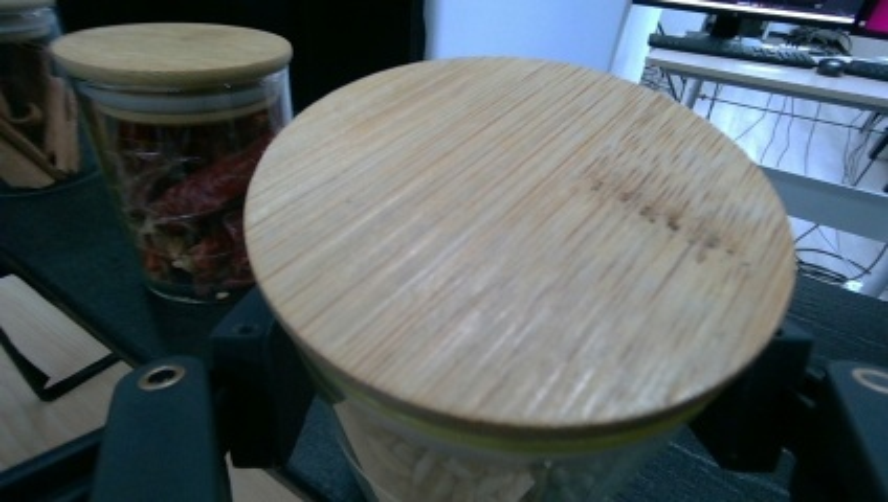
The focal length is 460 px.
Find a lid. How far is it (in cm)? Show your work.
Pixel: (520, 239)
Edge pixels: (250, 248), (792, 248)
Size in the image = 792 − 250 = 542 px
True size ≈ 5.3 cm
Distance = focal length × true size / size in the image = 460 × 5.3 / 542 = 4.5 cm
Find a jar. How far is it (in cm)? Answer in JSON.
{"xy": [183, 86], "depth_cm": 12.6}
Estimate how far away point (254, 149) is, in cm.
15.3
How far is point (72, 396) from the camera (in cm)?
37.1
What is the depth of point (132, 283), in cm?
17.5
